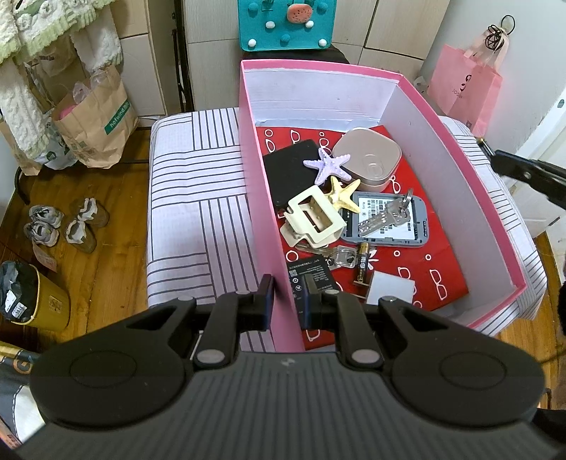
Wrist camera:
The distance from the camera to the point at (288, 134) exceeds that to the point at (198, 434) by 28.1 cm.
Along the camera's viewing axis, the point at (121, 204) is 98.8 cm out.
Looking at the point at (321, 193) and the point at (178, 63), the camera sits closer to the point at (321, 193).
